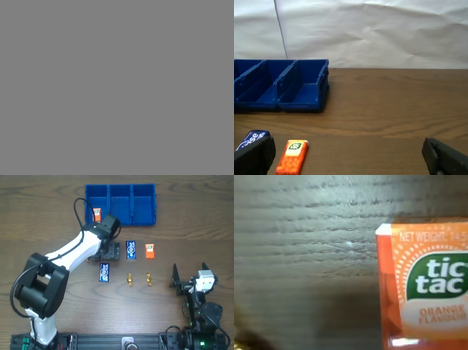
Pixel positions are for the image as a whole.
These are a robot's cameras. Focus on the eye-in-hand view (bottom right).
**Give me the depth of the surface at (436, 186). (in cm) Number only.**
9.1

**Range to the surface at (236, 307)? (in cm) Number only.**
11.8

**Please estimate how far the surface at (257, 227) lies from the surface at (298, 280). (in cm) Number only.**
2.2

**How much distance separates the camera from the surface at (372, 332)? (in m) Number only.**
0.110

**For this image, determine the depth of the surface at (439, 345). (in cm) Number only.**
8.9

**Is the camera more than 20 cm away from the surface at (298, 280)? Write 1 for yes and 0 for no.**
0

